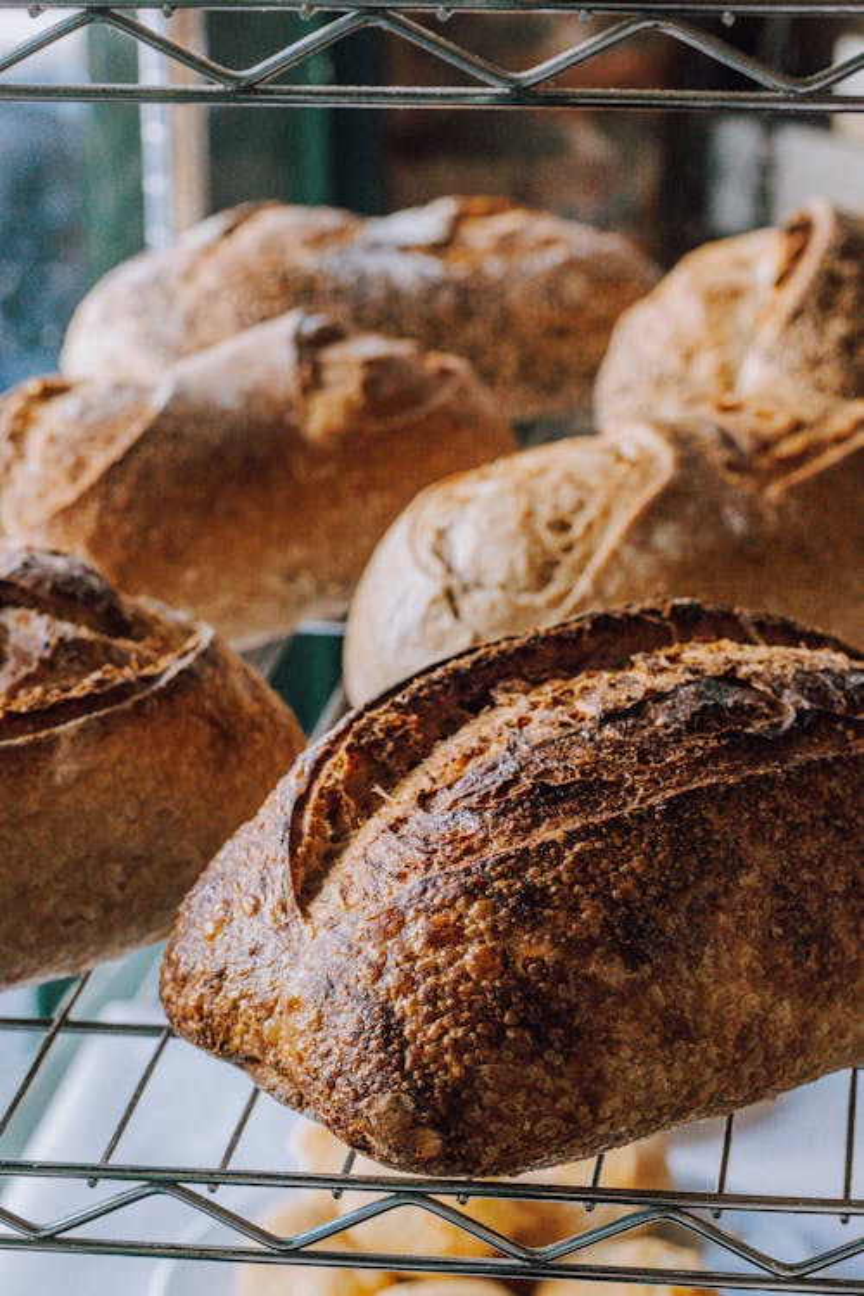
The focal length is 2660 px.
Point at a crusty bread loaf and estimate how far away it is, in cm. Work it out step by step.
Position in the image: (379, 285)
Endpoints: (88, 296), (643, 291)
Apparent span = sqrt((643 - 88)^2 + (296 - 291)^2) = 555 px
True span: about 24.0 cm
Depth = focal length * true span / apparent span = 2660 * 24.0 / 555 = 115.0 cm
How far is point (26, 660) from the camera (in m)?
0.788
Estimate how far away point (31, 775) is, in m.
0.771
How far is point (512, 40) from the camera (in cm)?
139.5
